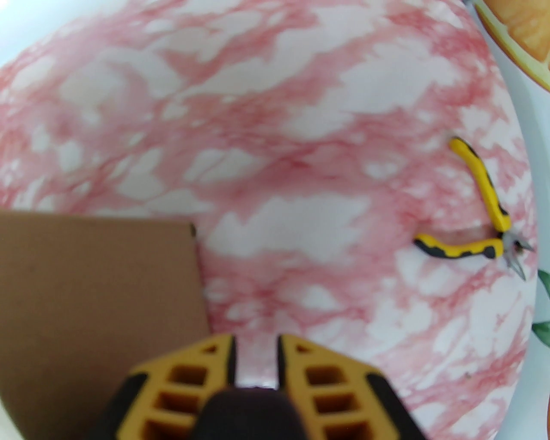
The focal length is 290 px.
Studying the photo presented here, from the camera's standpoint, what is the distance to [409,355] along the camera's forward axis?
0.181 metres

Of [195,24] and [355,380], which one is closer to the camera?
[355,380]

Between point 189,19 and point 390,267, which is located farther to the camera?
point 189,19

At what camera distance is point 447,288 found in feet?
0.599

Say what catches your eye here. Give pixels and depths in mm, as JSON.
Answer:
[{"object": "pink marbled table", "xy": [279, 151], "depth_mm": 197}]

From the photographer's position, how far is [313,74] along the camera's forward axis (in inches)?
7.86

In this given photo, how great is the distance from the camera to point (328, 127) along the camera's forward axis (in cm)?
19.6

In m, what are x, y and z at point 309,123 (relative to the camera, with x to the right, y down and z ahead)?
(0.037, -0.060, 0.197)

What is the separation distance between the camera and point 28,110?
8.49 inches

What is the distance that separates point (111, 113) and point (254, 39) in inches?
5.26

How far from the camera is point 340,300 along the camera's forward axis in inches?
7.38

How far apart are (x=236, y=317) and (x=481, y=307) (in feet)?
0.706

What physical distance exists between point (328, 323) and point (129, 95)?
23.7 cm

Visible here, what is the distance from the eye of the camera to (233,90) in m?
0.202

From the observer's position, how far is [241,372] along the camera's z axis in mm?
187

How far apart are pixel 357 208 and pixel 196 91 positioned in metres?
0.147

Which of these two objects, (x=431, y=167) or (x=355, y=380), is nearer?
(x=355, y=380)

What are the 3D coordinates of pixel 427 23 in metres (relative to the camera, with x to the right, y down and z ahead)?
(0.171, -0.185, 0.198)
